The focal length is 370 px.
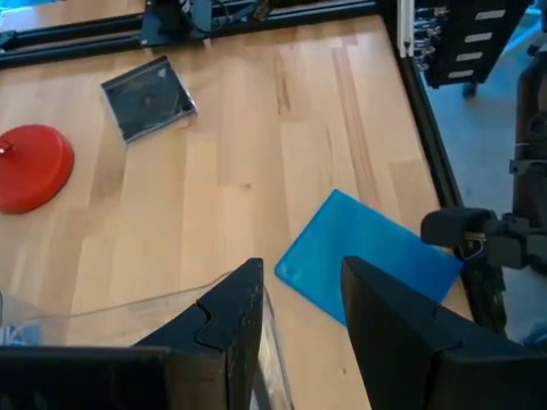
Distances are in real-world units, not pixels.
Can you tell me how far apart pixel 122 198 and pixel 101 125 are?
0.148 meters

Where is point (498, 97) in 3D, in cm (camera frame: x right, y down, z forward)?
(93.5, -44.8, 156.3)

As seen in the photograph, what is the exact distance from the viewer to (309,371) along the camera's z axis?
1.301ft

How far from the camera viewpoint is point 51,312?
1.463 ft

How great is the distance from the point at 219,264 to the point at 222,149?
0.175 m

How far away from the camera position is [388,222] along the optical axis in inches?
17.98

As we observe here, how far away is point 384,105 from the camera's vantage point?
1.807 ft

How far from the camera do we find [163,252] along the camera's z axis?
47.1 centimetres

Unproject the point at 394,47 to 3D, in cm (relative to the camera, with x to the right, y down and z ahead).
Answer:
(19.5, -25.5, 60.2)

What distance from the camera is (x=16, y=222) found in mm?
511

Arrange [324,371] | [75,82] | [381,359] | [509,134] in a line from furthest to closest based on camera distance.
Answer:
[509,134]
[75,82]
[324,371]
[381,359]

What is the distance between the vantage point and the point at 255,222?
48.1 centimetres

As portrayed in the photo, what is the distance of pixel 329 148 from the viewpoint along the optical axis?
0.524 meters

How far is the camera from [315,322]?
41.9 centimetres

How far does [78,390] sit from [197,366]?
13 mm

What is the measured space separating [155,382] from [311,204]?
0.456 metres

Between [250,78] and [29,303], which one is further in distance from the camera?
[250,78]

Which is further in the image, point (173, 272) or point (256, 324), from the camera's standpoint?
point (173, 272)

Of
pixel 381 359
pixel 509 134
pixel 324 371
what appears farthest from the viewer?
pixel 509 134

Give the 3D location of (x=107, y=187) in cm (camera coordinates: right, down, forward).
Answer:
(-24.1, -2.6, 52.5)

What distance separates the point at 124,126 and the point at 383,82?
0.406 meters

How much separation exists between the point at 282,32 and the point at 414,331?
661 millimetres

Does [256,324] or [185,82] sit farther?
[185,82]
